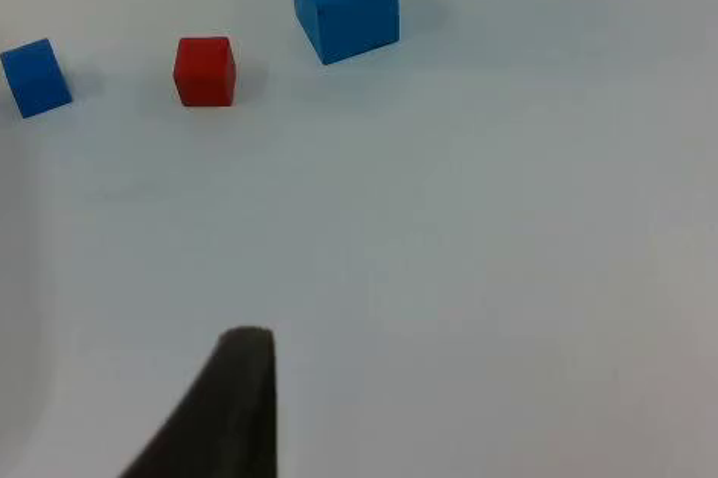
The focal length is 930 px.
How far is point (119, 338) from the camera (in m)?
0.44
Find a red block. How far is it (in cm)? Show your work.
Pixel: (205, 73)
Edge pixels: (205, 38), (205, 105)
Apparent size = 105 − 38 = 67 px
Actual size ≈ 3.8 cm
Depth = focal length × actual size ÷ apparent size = 930 × 3.8 ÷ 67 = 52.7 cm
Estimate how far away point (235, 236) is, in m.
0.47
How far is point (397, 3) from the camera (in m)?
0.53
